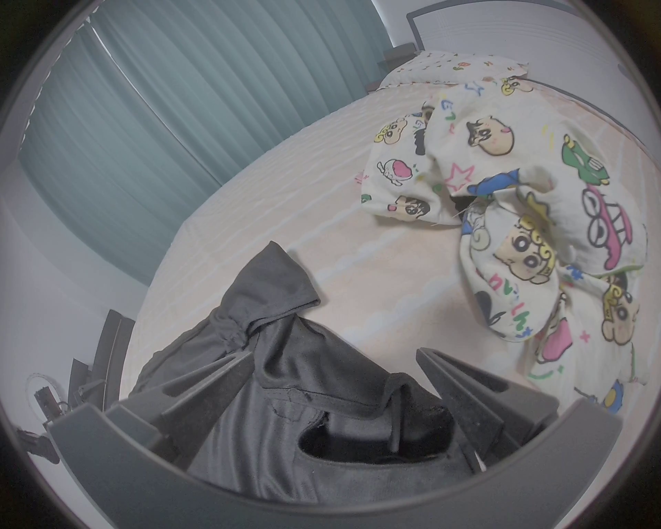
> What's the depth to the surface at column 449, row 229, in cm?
15.6 centimeters.
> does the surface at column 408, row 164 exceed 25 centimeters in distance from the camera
No.
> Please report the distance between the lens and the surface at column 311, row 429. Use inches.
4.2 inches.
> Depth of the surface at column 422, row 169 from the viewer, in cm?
14.2 centimeters.
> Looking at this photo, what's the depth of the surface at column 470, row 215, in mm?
113 millimeters.
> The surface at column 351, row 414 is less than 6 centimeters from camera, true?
No.
